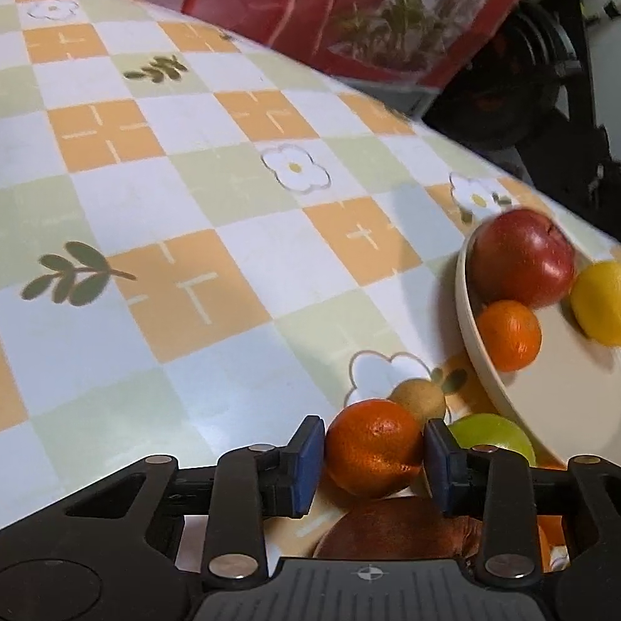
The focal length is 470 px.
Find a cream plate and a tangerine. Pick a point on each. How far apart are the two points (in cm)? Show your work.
Cream plate: pixel (584, 396), depth ≈ 28.1 cm
Tangerine: pixel (372, 441), depth ≈ 14.0 cm
Difference across the image ≈ 14.1 cm
Depth difference = 28.1 - 14.0 = 14.1 cm
Distance = √(difference across the image² + depth difference²) = √(14.1² + 14.1²) = 19.9 cm
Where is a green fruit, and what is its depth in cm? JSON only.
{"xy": [476, 429], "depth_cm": 17.0}
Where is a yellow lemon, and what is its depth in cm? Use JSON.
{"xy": [608, 302], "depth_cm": 28.4}
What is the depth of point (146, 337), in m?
0.17
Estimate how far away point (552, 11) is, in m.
1.00
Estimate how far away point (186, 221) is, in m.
0.20
